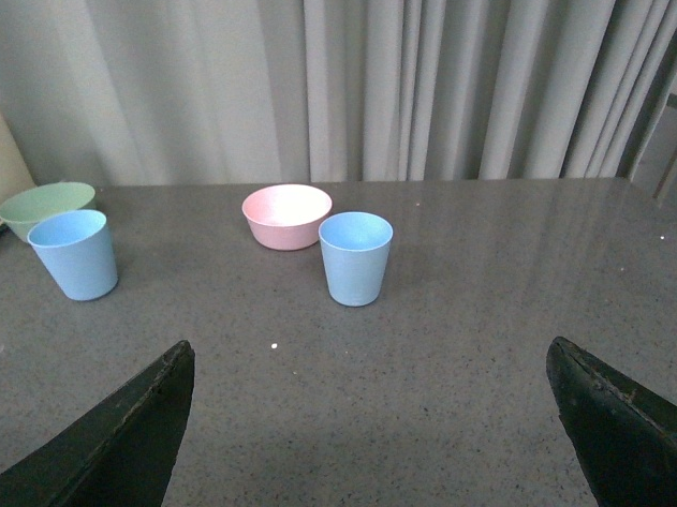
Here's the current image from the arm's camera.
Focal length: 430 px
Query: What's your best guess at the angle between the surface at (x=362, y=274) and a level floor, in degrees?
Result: Roughly 81 degrees
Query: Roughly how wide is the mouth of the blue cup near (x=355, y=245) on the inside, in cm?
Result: Roughly 7.1 cm
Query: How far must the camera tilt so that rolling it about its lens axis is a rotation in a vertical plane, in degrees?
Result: Roughly 33 degrees
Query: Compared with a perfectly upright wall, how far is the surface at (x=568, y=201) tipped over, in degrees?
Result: Roughly 90 degrees
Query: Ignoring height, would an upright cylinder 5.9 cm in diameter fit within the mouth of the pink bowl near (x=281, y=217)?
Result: Yes
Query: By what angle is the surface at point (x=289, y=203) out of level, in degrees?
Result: Roughly 51 degrees
